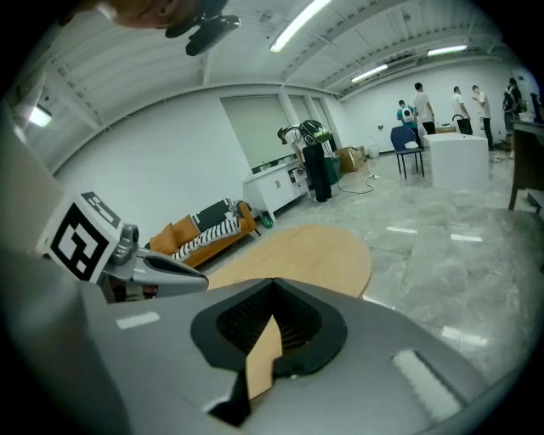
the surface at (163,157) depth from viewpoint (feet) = 4.9
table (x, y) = (307,254)
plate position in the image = Not in this picture.
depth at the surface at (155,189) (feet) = 4.9
